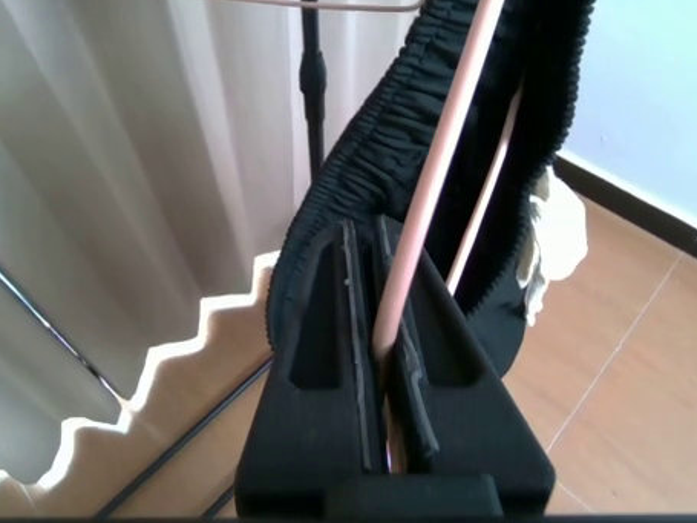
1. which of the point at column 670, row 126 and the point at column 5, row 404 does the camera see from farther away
the point at column 670, row 126
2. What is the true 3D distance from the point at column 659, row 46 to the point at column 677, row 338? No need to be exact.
about 0.7 meters
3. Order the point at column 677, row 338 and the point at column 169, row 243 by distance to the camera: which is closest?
the point at column 169, row 243
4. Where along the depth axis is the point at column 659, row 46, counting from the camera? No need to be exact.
about 1.3 meters
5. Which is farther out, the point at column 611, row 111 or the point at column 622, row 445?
the point at column 611, row 111
